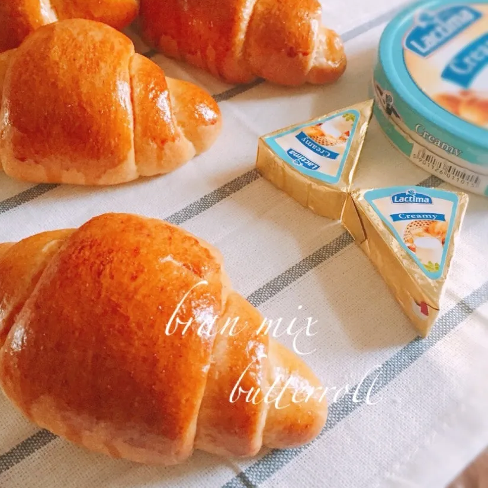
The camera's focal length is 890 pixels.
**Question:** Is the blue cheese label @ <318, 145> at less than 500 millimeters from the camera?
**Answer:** Yes.

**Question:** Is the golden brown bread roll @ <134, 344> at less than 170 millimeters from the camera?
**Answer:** No.

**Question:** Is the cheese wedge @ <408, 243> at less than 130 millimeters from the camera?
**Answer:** No.

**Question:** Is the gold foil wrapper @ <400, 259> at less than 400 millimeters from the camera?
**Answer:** Yes.

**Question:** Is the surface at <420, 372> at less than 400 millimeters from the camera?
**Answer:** Yes.

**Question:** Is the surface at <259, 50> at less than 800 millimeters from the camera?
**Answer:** Yes.

